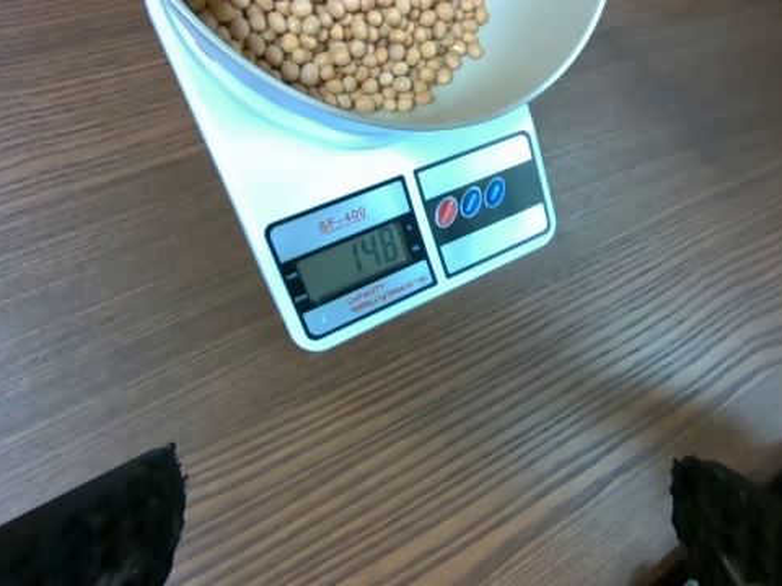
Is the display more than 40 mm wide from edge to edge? No
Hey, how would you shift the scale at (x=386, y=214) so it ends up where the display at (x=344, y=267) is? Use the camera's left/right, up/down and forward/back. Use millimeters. Left 19 mm; down 25 mm; back 4 mm
